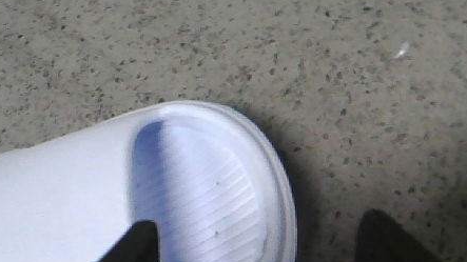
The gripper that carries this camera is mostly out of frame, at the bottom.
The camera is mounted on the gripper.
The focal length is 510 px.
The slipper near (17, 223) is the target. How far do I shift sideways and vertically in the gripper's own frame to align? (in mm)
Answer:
Shift 81 millimetres left and 25 millimetres down.
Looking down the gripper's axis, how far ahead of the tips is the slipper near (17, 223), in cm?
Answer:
5.2 centimetres more.
